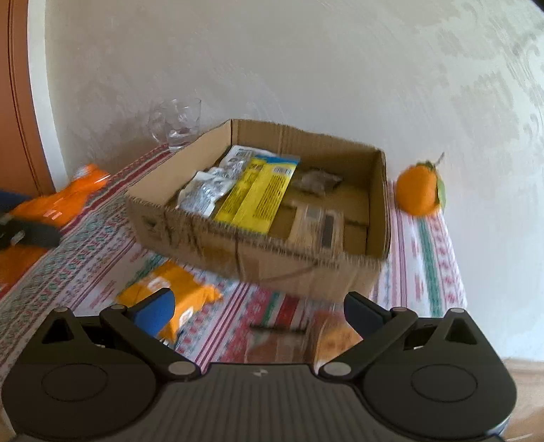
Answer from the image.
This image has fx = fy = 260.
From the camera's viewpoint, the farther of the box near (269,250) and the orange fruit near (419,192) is the orange fruit.
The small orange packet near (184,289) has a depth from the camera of 198 millimetres.
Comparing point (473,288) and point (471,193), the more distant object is point (473,288).
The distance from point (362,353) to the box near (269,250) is 144 millimetres.
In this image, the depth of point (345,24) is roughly 318 millimetres.
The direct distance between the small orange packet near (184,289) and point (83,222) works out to 222 millimetres.
